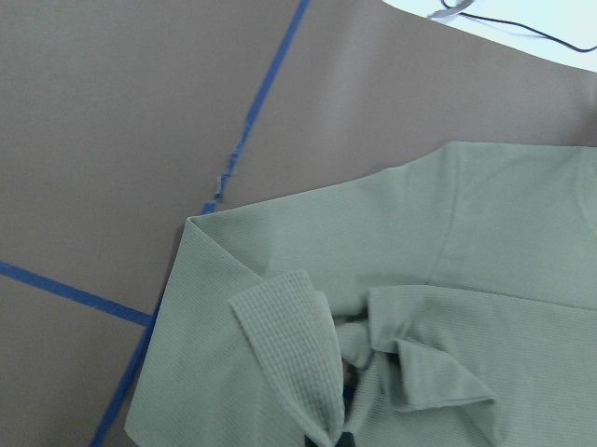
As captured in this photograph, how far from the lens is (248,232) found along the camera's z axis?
388 mm

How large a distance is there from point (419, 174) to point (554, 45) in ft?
1.300

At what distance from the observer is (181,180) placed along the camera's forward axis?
15.66 inches

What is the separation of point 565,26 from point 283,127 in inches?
20.16

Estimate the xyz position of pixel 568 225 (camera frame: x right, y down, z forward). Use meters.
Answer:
(0.262, 0.000, 0.421)

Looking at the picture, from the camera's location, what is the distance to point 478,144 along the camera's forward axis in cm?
43.9

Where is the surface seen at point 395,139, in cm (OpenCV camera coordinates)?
(9.7, -8.7, 43.3)

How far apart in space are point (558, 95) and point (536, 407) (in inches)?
12.73

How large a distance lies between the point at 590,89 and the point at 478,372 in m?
0.340

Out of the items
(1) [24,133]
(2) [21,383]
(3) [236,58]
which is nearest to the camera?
(2) [21,383]

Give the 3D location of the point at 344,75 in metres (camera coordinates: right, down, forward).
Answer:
(0.047, -0.156, 0.451)

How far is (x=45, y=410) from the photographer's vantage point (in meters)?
0.329

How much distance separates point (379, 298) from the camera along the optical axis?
1.248ft

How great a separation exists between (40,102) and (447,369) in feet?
1.447

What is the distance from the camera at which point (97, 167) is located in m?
0.394

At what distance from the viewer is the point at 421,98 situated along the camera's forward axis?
0.451 m

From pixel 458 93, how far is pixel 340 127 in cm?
13.6

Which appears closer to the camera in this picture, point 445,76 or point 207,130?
point 207,130

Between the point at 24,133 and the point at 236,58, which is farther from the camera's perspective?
the point at 236,58

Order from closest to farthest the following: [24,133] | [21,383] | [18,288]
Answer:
1. [21,383]
2. [18,288]
3. [24,133]

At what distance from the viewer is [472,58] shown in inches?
18.65

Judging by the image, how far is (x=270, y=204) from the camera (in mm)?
398

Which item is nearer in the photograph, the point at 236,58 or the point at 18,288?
the point at 18,288
